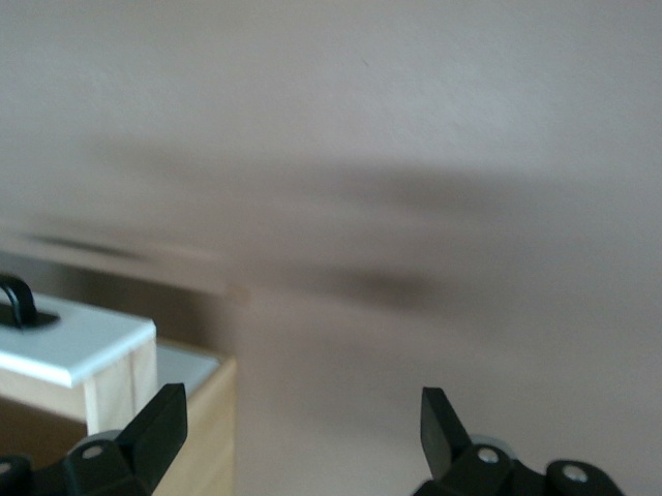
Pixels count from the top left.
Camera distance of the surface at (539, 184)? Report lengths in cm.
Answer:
32.4 centimeters
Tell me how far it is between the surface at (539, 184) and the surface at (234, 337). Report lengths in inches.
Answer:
13.3 inches
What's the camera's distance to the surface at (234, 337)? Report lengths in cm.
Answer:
44.2 centimeters
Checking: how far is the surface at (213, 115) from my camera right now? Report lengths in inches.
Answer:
15.0 inches
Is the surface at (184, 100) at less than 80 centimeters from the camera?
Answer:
yep
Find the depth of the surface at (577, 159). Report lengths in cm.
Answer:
31.2 centimeters
